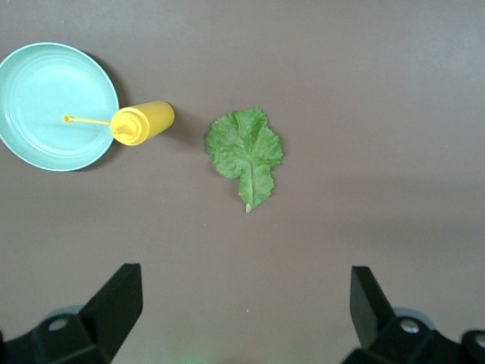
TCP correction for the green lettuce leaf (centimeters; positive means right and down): (-3.3, -0.8)
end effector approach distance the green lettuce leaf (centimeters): 41.3
